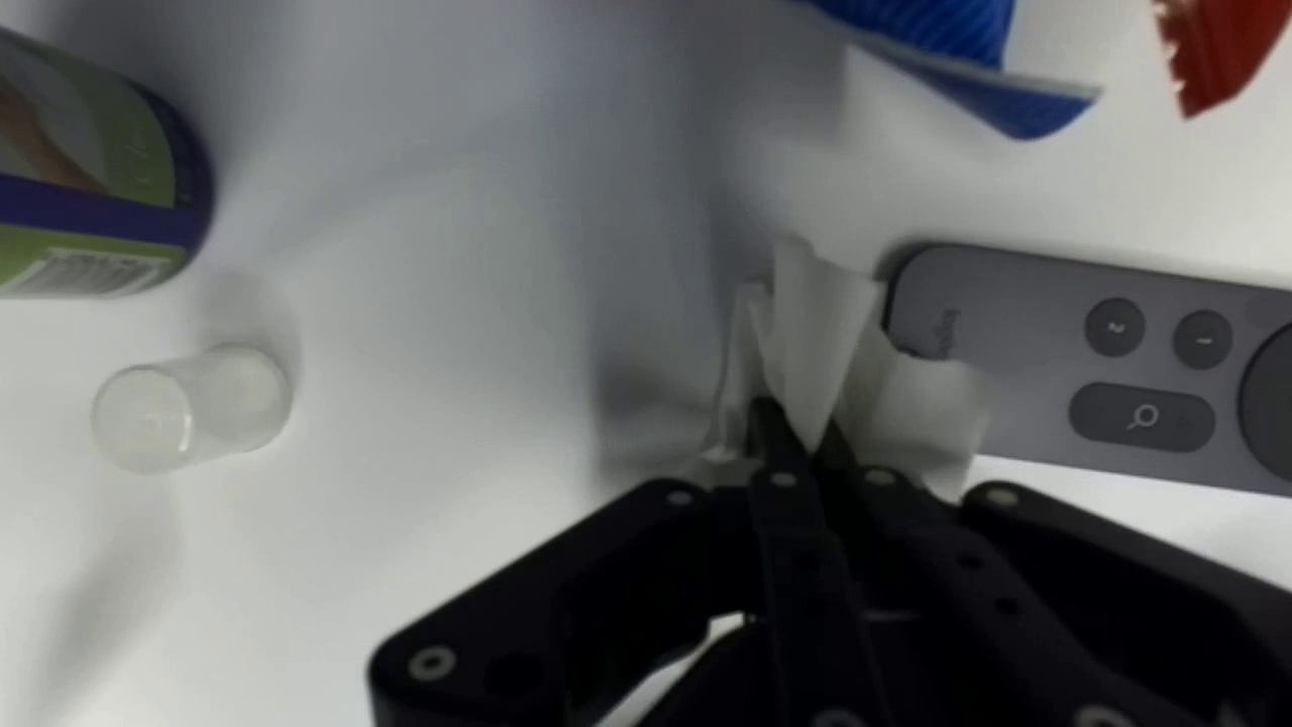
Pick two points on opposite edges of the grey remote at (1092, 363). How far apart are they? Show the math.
True size ≈ 4.5 cm
Opposite edges: (1078, 467), (1107, 266)
Size in the image = √((1107 − 1078)² + (467 − 266)²) = 203 px
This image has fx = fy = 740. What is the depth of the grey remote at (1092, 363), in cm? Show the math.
Distance from the camera = focal length × true size ÷ size in the image = 740 × 4.5 ÷ 203 = 16.4 cm
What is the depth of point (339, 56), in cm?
16.8
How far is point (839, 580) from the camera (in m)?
0.094
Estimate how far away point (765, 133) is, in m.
0.169
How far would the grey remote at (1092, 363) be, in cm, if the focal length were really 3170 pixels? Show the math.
Distance from the camera = focal length × true size ÷ size in the image = 3170 × 4.5 ÷ 203 = 70.3 cm
